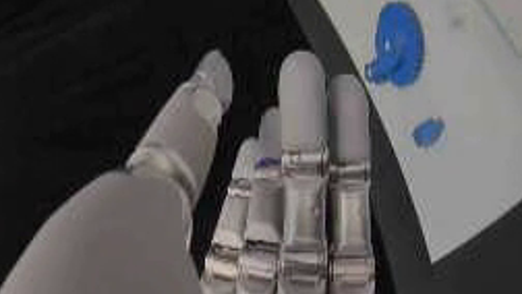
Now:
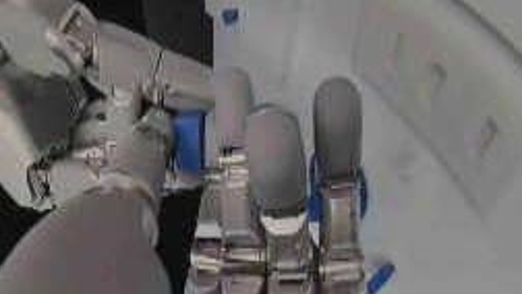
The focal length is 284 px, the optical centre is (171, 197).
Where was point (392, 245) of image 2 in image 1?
[442, 101]
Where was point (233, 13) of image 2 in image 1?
out of view
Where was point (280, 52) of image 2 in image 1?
out of view
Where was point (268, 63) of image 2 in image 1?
out of view
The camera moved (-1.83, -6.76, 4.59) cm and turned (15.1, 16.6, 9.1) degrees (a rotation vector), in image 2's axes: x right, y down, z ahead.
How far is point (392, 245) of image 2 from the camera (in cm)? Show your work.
In image 1: (442, 101)
Lens distortion: too large to triangulate
Depth by eye ≈ 17.4 cm
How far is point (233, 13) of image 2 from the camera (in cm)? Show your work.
In image 1: out of view, so can't triangulate
Depth by eye ≈ 25.0 cm
